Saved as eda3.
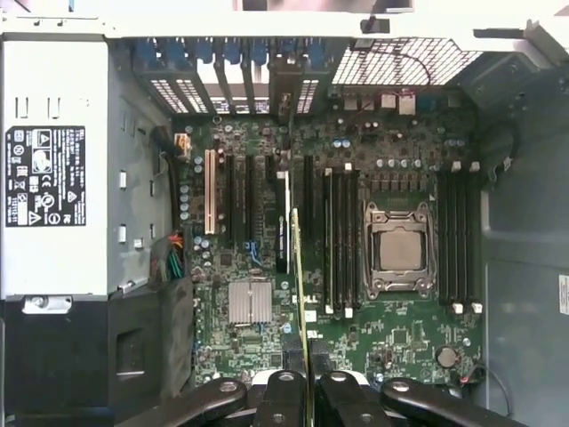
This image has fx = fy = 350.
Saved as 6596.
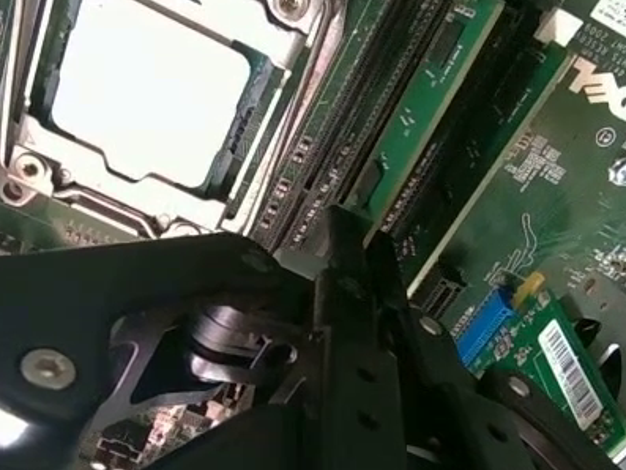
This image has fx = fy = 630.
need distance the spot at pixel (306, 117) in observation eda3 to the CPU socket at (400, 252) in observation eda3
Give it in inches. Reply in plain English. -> About 6.8 inches, straight-line.
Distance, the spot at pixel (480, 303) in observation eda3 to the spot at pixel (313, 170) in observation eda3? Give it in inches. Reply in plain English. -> ~9.0 inches
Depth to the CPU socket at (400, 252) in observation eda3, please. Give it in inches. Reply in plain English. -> Roughly 14.5 inches from the viewpoint.
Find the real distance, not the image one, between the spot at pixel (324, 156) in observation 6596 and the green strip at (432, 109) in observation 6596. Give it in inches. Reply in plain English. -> Approximately 1.3 inches.
